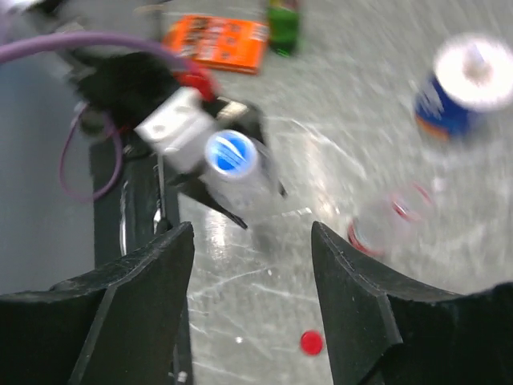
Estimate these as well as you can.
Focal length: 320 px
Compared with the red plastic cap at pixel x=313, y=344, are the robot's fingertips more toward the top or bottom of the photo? The robot's fingertips are closer to the top edge than the red plastic cap at pixel x=313, y=344.
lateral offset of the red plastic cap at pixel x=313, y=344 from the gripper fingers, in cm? Just about 7.5 cm to the right.
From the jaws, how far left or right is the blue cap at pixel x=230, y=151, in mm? From here, 16 mm to the left.
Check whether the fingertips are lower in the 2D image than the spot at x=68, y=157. Yes.
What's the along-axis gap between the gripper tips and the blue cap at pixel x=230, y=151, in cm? 6.6 cm ahead.
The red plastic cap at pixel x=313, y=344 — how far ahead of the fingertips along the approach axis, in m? 0.035 m ahead.
